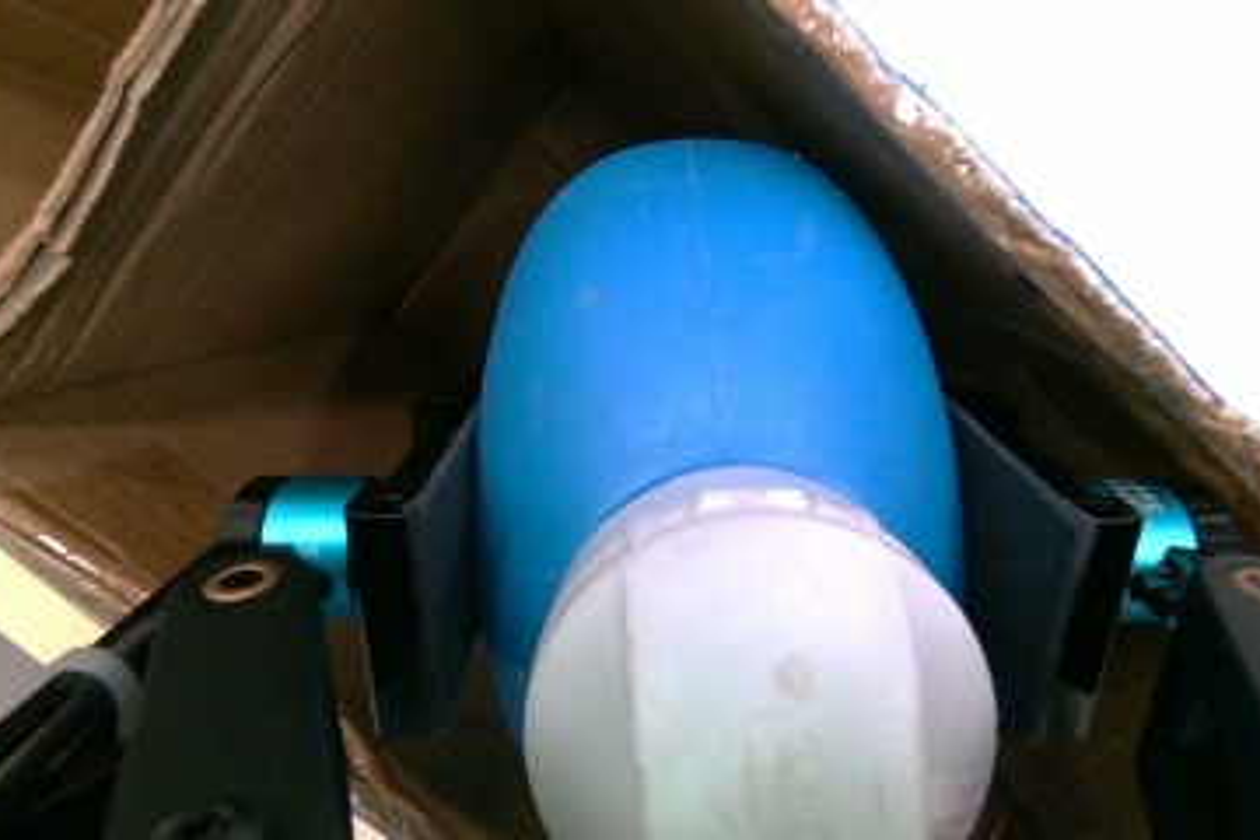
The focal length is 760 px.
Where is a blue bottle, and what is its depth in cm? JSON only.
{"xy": [740, 666], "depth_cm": 5.6}
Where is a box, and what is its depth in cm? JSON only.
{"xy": [225, 190], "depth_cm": 10.6}
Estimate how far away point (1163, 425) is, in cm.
8.0
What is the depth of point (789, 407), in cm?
7.7
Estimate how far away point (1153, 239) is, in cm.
22.7
